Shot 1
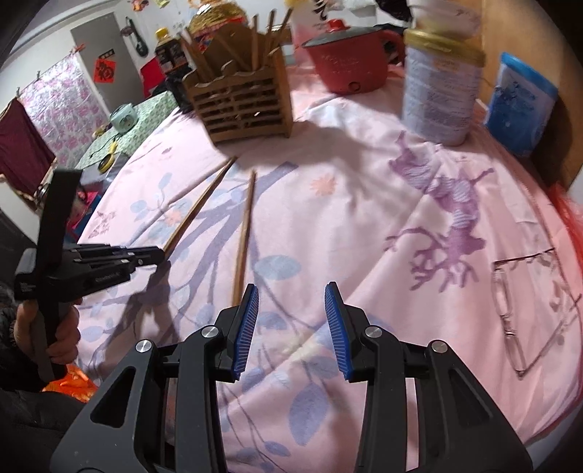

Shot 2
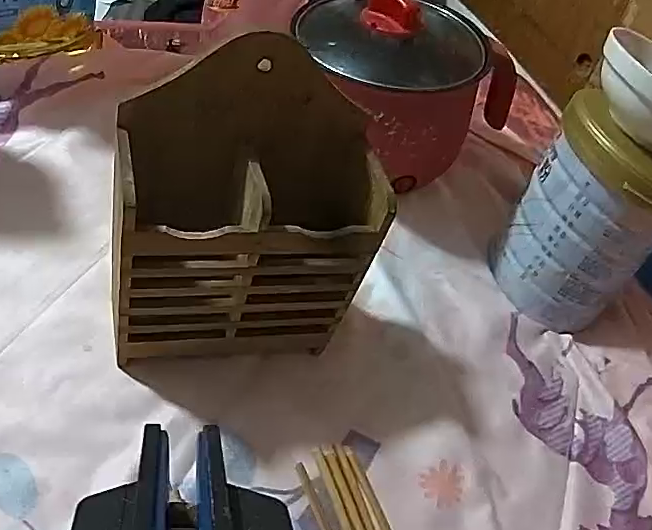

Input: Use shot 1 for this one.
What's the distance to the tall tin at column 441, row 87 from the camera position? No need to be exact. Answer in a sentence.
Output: The camera sees the tall tin at column 441, row 87 at a depth of 205 millimeters.
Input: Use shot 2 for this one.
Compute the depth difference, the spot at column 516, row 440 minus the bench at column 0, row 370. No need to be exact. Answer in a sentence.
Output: Taking the bench at column 0, row 370 as the reference, the spot at column 516, row 440 is farther away by 92 millimeters.
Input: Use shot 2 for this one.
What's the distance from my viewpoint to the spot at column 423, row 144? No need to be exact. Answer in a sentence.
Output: The camera sees the spot at column 423, row 144 at a depth of 493 millimeters.
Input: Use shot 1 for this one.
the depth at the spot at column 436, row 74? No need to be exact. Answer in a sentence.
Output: The spot at column 436, row 74 is at a depth of 194 millimeters.
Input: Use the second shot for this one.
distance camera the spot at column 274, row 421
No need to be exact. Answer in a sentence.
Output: The distance between the lens and the spot at column 274, row 421 is 375 millimeters.
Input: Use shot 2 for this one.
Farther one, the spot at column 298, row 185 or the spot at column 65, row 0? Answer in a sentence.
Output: Given the spot at column 298, row 185 and the spot at column 65, row 0, the farther one from the lens is the spot at column 65, row 0.
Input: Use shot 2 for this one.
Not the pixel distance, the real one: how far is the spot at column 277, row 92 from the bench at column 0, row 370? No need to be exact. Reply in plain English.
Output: Straight-line distance, the spot at column 277, row 92 to the bench at column 0, row 370: 232 millimeters.
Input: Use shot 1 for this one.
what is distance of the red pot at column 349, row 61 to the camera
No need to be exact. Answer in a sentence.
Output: The camera is separated from the red pot at column 349, row 61 by 306 millimeters.
